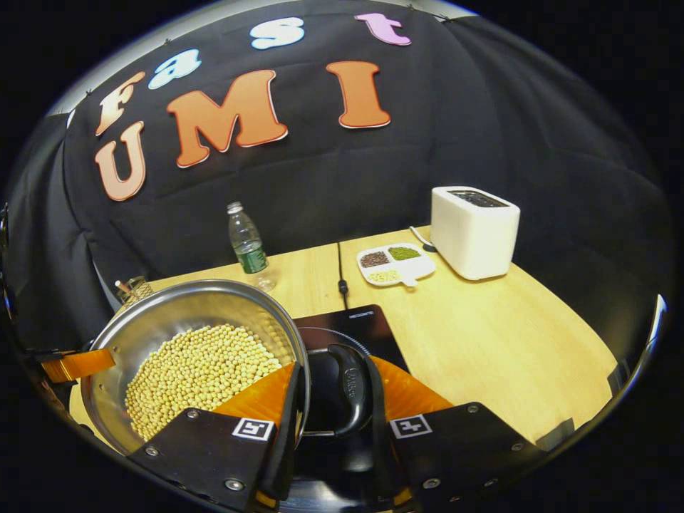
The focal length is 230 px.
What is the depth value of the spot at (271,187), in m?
Measured from the camera, the spot at (271,187) is 0.634 m away.
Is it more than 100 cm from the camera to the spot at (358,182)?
No.
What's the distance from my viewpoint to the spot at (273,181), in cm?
Looking through the camera, the spot at (273,181) is about 62.6 cm away.
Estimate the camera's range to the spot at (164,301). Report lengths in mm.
The spot at (164,301) sits 222 mm from the camera.
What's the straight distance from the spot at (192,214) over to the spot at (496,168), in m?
The spot at (496,168) lies at a distance from the spot at (192,214) of about 1.114 m.
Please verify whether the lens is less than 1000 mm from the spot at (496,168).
Yes.
